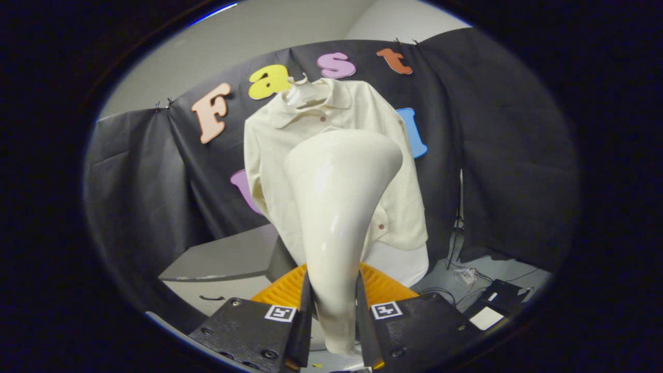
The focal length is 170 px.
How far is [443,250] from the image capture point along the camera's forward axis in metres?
1.052

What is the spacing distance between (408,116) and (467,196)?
2.322 feet

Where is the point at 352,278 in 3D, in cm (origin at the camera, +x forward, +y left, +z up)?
(10.5, -1.2, -6.9)

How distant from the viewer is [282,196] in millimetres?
357

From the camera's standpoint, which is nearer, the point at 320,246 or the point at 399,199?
the point at 320,246

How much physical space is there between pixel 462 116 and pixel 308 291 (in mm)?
1151

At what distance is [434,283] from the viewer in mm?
957

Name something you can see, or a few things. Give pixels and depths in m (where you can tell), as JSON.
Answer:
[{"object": "grey table", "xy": [222, 259]}, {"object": "dark box", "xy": [496, 295]}, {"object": "pale collared jacket", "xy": [270, 155], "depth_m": 0.338}, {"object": "cream garment steamer", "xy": [336, 217], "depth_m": 0.102}]

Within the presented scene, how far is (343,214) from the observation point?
102 mm

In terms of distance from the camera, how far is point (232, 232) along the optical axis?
757 mm

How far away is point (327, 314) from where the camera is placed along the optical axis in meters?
0.101

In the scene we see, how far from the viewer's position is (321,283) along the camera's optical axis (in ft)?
0.332

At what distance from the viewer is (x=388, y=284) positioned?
9.5 cm

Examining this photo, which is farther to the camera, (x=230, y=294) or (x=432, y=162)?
(x=432, y=162)

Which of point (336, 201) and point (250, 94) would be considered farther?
point (250, 94)

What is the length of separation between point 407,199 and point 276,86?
752 millimetres

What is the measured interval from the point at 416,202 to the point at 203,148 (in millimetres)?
927

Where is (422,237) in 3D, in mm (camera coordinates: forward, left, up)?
(388, -227, -131)
